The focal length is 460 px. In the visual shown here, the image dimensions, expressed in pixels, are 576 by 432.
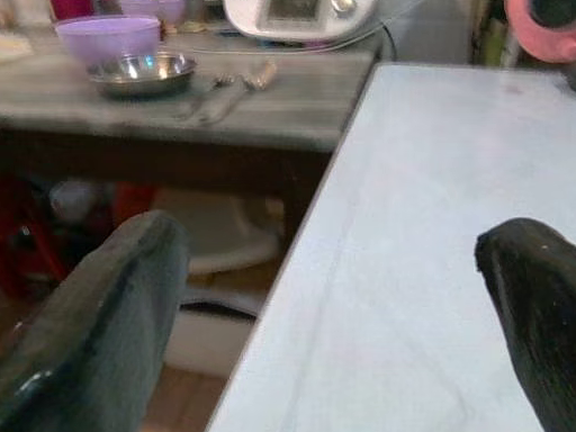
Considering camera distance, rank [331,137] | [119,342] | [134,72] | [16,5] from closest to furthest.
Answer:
[119,342] → [331,137] → [134,72] → [16,5]

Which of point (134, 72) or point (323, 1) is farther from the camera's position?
point (323, 1)

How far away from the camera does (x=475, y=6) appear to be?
35.95 inches

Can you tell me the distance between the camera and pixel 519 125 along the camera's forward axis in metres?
0.45

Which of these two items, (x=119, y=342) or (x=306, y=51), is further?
(x=306, y=51)

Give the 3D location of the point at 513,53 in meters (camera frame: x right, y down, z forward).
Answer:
(0.332, -0.239, 0.653)

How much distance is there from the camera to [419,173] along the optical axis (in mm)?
355

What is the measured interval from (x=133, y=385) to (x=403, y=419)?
0.429ft

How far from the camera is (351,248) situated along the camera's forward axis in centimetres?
27.1

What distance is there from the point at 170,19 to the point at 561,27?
0.70 meters

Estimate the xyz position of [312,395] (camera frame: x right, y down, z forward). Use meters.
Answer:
(0.010, 0.072, 0.183)

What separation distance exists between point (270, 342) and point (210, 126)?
303mm

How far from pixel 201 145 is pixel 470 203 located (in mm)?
279

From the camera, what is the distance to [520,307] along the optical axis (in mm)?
84

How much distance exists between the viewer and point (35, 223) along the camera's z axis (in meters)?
0.96

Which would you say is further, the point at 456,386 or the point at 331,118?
the point at 331,118

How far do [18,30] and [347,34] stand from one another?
0.65 meters

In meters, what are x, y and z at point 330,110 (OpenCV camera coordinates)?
(0.046, -0.115, 0.495)

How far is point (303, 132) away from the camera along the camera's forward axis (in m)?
0.45

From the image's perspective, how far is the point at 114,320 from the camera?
0.215 ft

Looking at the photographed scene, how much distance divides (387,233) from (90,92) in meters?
0.45

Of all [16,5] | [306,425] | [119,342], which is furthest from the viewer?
[16,5]

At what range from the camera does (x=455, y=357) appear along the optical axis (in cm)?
19.6
